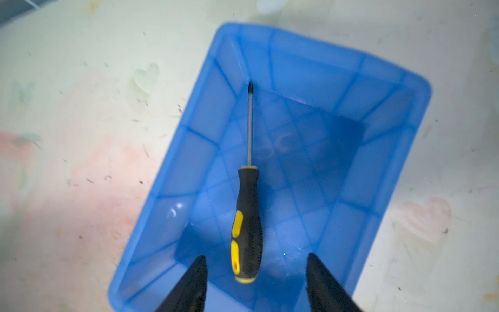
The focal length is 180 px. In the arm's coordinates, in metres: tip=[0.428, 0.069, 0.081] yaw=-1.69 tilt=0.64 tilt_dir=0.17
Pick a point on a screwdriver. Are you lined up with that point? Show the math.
Screwdriver: pixel (247, 244)
Spot straight below the gripper: (262, 240)
Offset right in the picture ≈ -0.011 m
Offset up in the picture ≈ -0.001 m
Picture right, in the arm's axes = (cos(yaw), sin(yaw)) = (cos(-1.69), sin(-1.69)) = (-0.119, -0.993)
Picture up, in the arm's axes = (-sin(yaw), cos(yaw)) = (0.993, -0.119)
Move = offset right × picture right + offset up × picture up = -0.011 × (-0.119, -0.993) + (-0.001) × (0.993, -0.119) = (0.000, 0.011) m
Goal = tip + move = (0.428, 0.069) + (0.000, 0.011) = (0.428, 0.080) m
Distance to move = √(0.000² + 0.011²) = 0.011 m
Lined up (within 0.02 m)? 0.011 < 0.02, so yes
